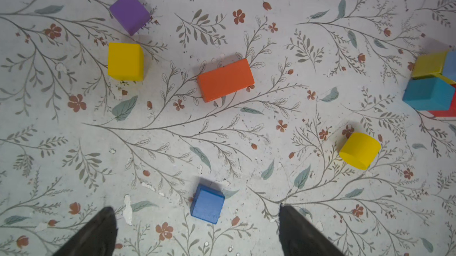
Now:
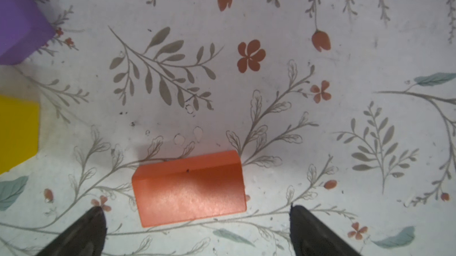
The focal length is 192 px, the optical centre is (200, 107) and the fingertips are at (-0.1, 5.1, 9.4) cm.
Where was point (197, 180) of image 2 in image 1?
[228, 75]
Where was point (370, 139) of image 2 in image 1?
[300, 46]
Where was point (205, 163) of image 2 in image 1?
[230, 65]
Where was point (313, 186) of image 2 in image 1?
[283, 74]
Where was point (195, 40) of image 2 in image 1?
[213, 13]
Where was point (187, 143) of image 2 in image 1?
[218, 62]
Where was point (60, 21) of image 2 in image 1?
[151, 13]
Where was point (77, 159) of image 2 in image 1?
[164, 80]
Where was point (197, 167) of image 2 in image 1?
[228, 66]
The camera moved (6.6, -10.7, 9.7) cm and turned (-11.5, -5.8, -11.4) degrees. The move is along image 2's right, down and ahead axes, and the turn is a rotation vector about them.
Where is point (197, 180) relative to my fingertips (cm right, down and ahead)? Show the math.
Match in image 1: (228, 75)
Lens distortion: small
Corrected for the turn = (228, 75) rotated by (11.5, 5.8, 11.4) degrees = (261, 41)
Shift in y = 41 - 180 = -139 px
Pixels from centre = 41 - 107 = -66 px
Depth = (focal length * move down - pixels from centre * move ahead) / shift = (192 * (-10.7) - (-66) * 9.7) / (-139) = (-2054.4 - (-640.2)) / (-139) = -1414.2 / (-139) = 10.2 cm
Right of the camera: about -0.2 cm
Down from the camera: about 3.6 cm
Offset = (right, down, depth) - fingertips = (-0.2, 3.6, 10.2) - (-0.1, 5.1, 9.4) = (-0.1, -1.5, 0.8) cm
Is that point where the fingertips would close? maybe
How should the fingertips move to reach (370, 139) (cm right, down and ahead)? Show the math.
Match in image 1: (300, 46)
Lens distortion: small, but non-square pixels can throw off triangulation
Depth by eye: about 11.5 cm
Right of the camera: about 10.3 cm
Down from the camera: about 1.8 cm
Offset = (right, down, depth) - fingertips = (10.3, 1.8, 11.5) - (-0.1, 5.1, 9.4) = (10.4, -3.3, 2.1) cm
Is that point where the fingertips would close? no
